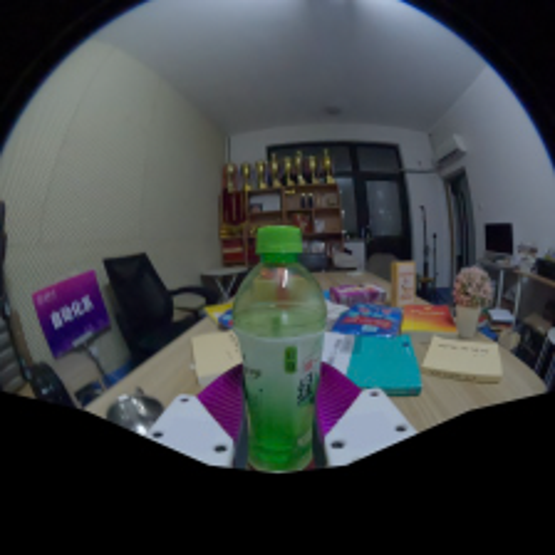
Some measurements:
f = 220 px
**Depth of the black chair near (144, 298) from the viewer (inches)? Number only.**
47.3

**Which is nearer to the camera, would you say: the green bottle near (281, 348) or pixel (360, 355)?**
green bottle near (281, 348)

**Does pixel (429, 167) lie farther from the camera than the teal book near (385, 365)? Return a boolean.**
true

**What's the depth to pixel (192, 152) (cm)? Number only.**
216.8

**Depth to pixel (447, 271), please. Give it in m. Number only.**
2.918

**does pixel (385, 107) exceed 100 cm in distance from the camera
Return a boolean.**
true

